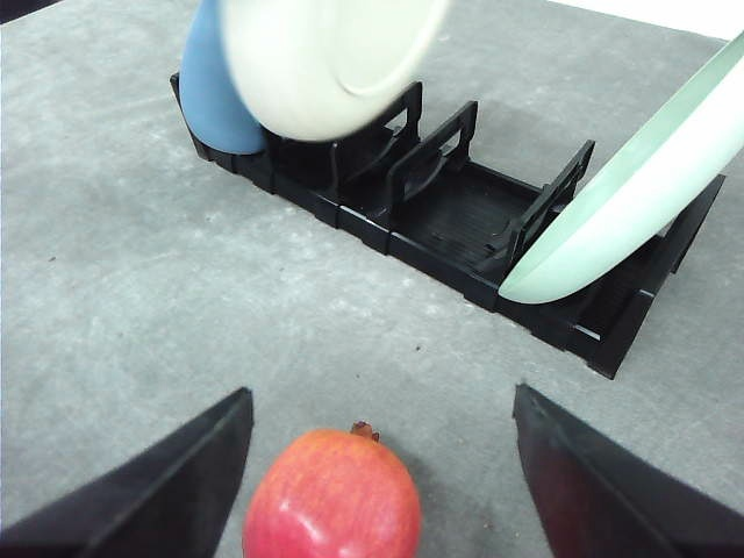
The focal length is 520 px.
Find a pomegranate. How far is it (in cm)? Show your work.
Location: (333, 494)
Endpoints: (257, 489), (415, 489)
Apparent size = 415 - 257 = 158 px
Actual size ≈ 6.9 cm
Distance = focal length · actual size / apparent size = 520 · 6.9 / 158 = 22.7 cm
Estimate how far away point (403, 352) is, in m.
0.34
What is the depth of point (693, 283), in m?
0.36
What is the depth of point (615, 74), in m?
0.54
